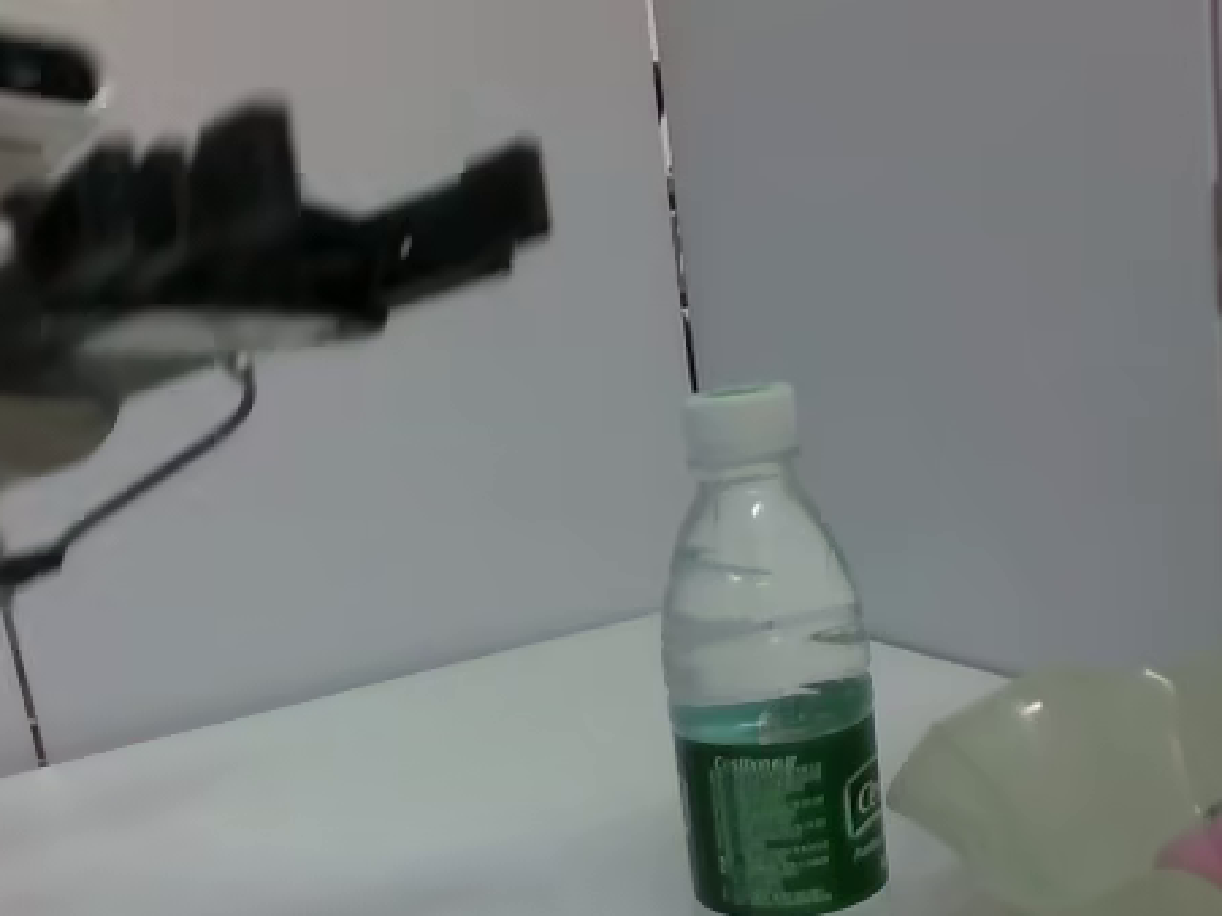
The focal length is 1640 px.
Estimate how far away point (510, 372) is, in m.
0.910
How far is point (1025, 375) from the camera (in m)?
0.701
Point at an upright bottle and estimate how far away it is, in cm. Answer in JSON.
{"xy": [784, 714], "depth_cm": 45.0}
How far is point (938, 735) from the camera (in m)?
0.518
